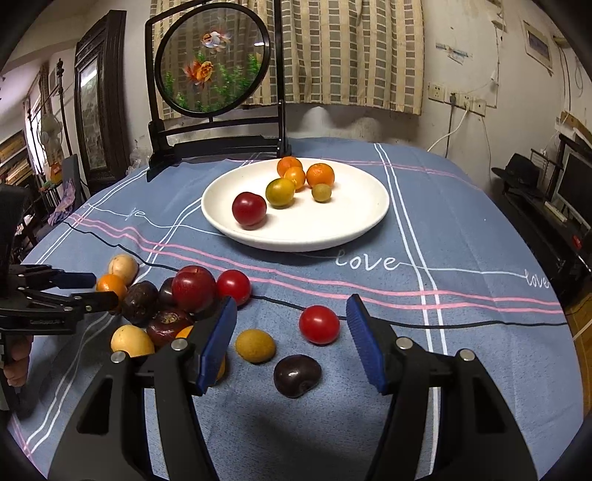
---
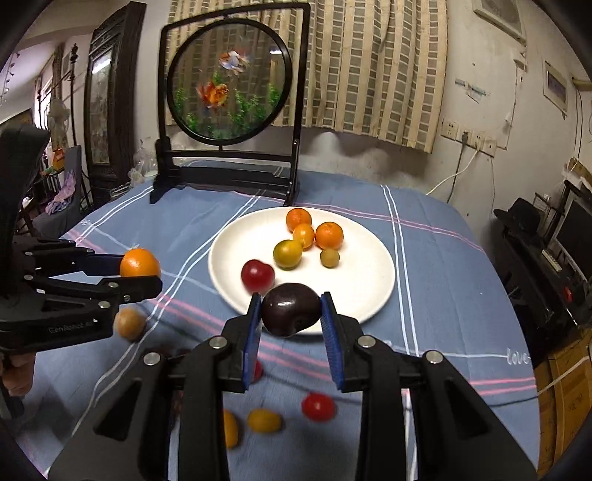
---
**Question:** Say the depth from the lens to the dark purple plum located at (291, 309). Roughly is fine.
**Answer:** around 0.11 m

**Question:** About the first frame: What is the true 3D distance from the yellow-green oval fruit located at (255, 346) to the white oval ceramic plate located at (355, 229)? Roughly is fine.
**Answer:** around 0.14 m

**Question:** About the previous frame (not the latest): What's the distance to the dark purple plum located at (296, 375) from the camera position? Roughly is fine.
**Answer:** around 0.12 m

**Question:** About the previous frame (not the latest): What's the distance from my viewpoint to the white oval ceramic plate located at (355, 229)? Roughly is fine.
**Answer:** around 0.22 m

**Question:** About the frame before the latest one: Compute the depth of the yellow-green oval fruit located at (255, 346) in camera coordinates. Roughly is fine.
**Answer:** around 0.14 m

